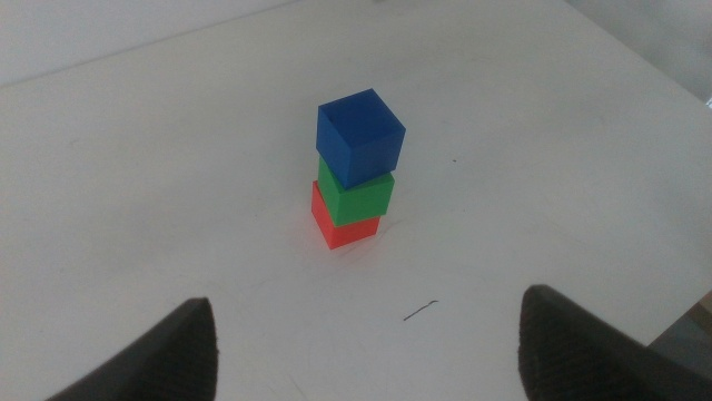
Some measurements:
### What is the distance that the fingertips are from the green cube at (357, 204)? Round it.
Straight-line range from the fingertips to the green cube at (357, 204): 0.31 m.

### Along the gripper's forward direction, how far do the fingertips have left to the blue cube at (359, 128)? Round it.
For the fingertips to be even with the blue cube at (359, 128), the arm must advance 0.28 m.

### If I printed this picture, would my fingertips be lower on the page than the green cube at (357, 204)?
Yes.

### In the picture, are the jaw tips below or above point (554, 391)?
In the picture, the jaw tips are above point (554, 391).

